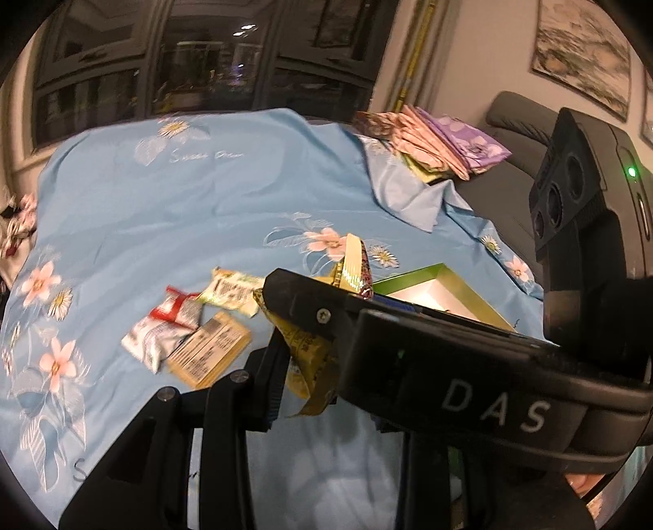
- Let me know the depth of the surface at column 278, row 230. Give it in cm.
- around 48.9 cm
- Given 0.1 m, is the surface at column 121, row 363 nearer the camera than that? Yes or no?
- no
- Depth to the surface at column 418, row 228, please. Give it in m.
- around 0.677 m
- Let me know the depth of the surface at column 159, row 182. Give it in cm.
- around 43.6 cm
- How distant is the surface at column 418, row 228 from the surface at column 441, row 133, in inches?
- around 15.8 in
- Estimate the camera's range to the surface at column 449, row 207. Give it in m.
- around 0.712 m
